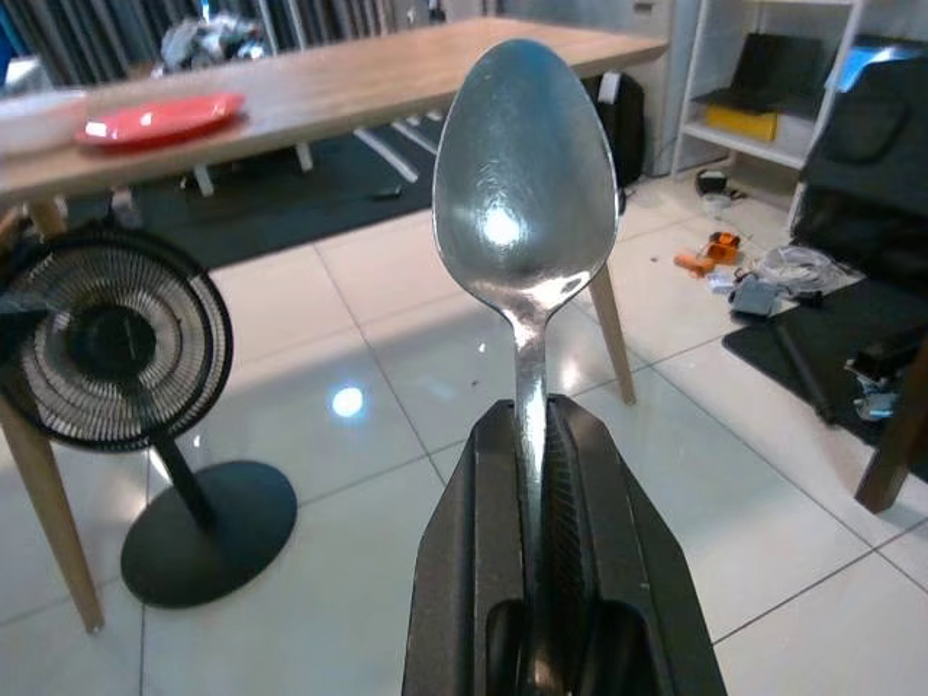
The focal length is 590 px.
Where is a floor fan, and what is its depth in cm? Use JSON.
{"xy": [118, 326], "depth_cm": 79.8}
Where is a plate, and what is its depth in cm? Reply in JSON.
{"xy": [195, 122], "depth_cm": 68.2}
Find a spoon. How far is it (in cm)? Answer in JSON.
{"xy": [524, 195], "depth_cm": 12.4}
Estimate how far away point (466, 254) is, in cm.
12.6
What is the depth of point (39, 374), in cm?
75.3
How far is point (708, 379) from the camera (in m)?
1.208
